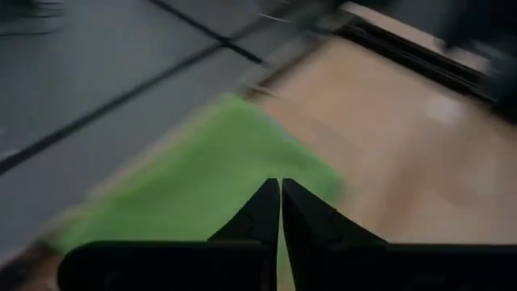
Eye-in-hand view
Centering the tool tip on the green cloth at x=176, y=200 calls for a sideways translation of 8.3 cm to the left.
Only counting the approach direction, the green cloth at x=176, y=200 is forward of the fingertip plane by 9.8 cm.
